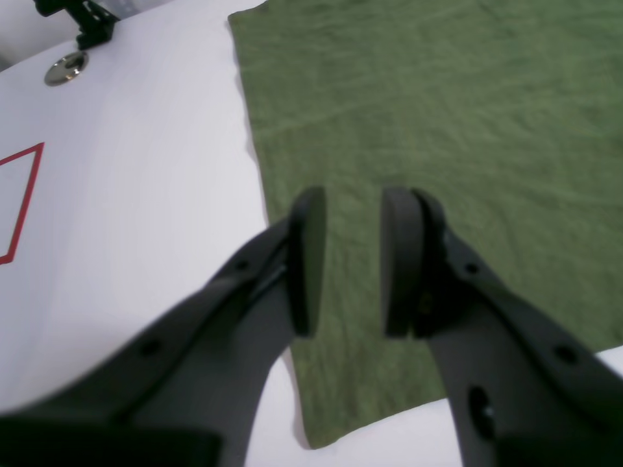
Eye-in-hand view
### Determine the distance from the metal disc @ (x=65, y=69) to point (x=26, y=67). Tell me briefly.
The estimated distance from point (x=26, y=67) to the metal disc @ (x=65, y=69) is 105 millimeters.

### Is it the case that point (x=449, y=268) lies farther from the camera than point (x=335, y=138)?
No.

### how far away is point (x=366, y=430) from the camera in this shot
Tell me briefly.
The camera is separated from point (x=366, y=430) by 208 millimeters.

